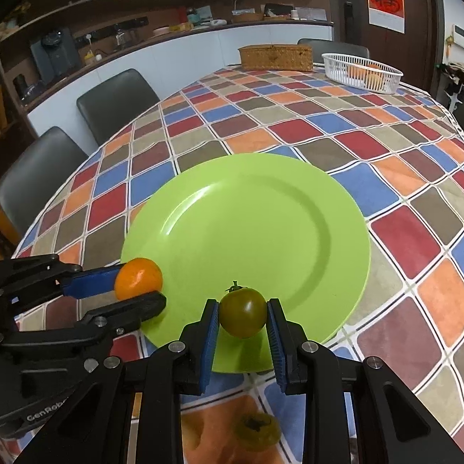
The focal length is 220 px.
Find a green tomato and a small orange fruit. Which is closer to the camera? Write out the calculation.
Green tomato: at (243, 306), depth ≈ 11.0 cm
Small orange fruit: at (139, 276), depth ≈ 13.4 cm
Comparison: 11.0 < 13.4
Closer: green tomato
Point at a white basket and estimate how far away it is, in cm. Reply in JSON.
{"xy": [341, 73], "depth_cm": 44.2}
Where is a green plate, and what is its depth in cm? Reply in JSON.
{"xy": [263, 221], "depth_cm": 20.2}
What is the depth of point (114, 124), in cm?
73.8
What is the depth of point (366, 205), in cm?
20.3
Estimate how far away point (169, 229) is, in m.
0.210
